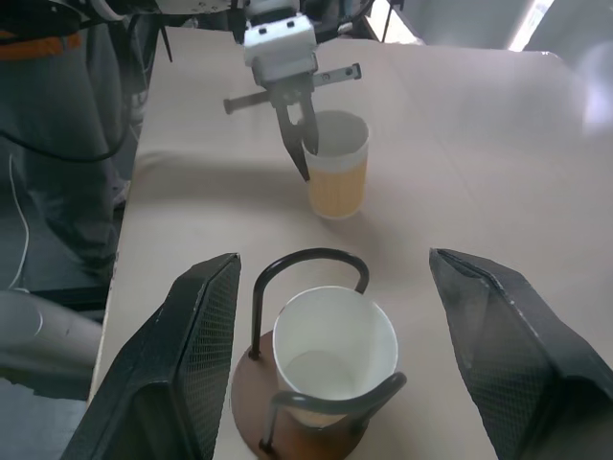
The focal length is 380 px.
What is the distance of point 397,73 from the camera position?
62.9cm

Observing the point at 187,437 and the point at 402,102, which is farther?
the point at 402,102

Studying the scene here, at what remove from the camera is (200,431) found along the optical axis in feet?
0.222

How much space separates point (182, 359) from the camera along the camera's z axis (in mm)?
62

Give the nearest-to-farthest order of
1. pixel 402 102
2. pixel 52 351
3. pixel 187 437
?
pixel 187 437 → pixel 52 351 → pixel 402 102

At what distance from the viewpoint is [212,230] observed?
1.239 ft

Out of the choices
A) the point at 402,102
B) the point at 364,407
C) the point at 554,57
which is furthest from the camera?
the point at 554,57

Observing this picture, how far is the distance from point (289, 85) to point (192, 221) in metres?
0.167

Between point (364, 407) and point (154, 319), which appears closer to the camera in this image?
point (154, 319)

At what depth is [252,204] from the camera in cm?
40.2

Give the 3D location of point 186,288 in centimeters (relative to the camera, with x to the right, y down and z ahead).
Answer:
(-2.3, 1.2, 7.6)

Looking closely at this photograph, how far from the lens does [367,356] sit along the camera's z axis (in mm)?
253

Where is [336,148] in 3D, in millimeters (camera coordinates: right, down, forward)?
(33, -79, 366)

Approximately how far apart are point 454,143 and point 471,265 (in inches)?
19.28

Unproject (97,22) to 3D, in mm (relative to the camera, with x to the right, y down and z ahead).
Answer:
(-182, -184, 331)

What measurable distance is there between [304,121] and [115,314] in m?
0.229

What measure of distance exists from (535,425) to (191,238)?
1.120 feet

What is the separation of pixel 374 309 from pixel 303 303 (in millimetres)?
45

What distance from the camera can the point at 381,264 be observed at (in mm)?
372

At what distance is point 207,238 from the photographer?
0.371 metres

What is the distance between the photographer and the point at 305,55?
0.278m

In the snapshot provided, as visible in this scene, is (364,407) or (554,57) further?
(554,57)

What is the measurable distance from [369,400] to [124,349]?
143 millimetres
